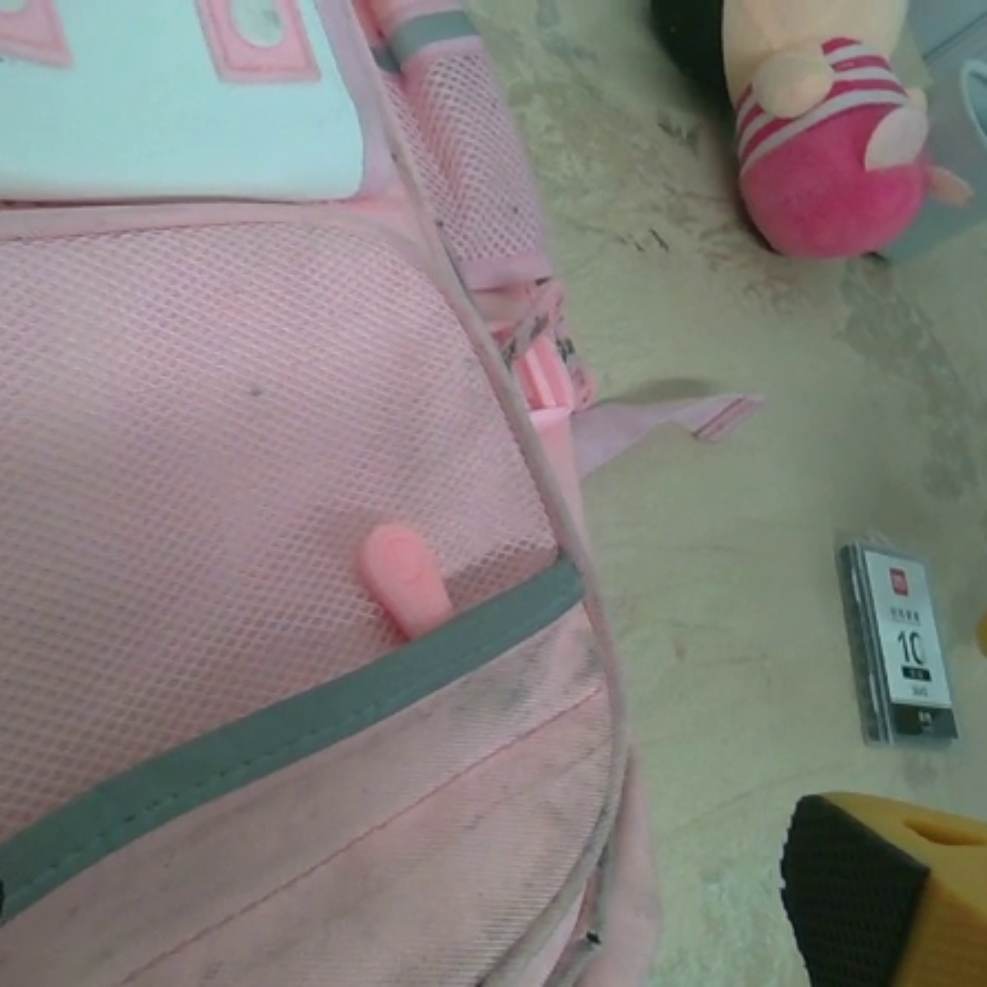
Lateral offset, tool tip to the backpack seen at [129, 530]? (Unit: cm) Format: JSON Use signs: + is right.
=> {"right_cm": -4.2}
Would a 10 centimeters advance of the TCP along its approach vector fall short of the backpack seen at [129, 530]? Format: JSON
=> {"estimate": false}
